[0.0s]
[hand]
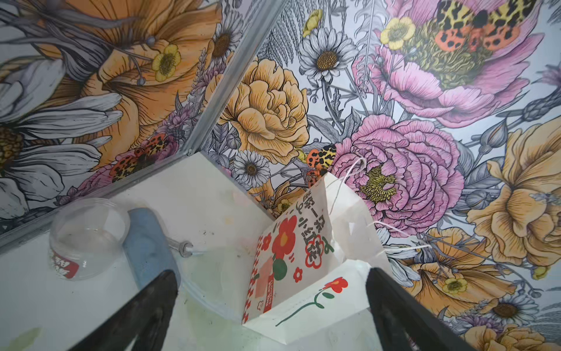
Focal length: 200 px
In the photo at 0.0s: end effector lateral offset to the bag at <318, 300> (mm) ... right 81
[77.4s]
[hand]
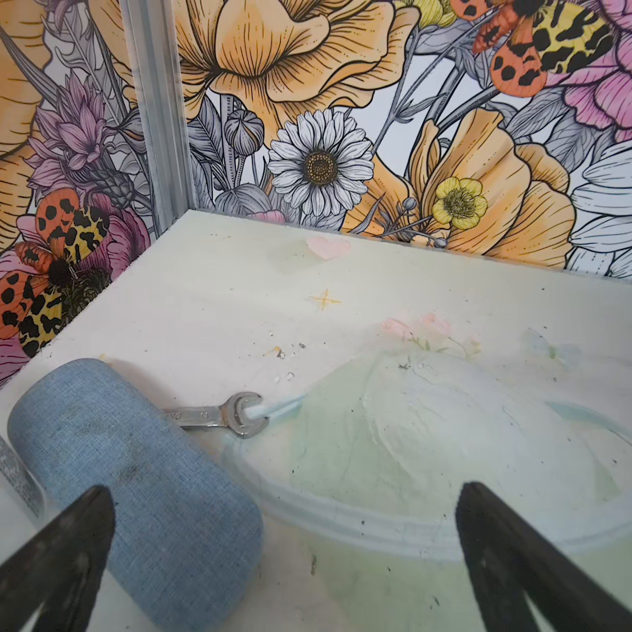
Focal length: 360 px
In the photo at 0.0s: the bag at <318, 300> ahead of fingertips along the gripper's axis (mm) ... 147
